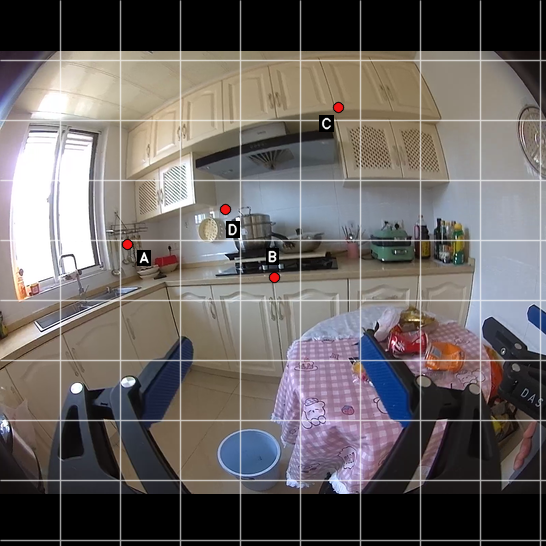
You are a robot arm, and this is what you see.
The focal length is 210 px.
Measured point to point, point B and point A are 1428mm apart.
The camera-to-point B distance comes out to 1136mm.
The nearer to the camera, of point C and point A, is point C.
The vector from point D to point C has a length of 1223mm.
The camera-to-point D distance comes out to 1717mm.
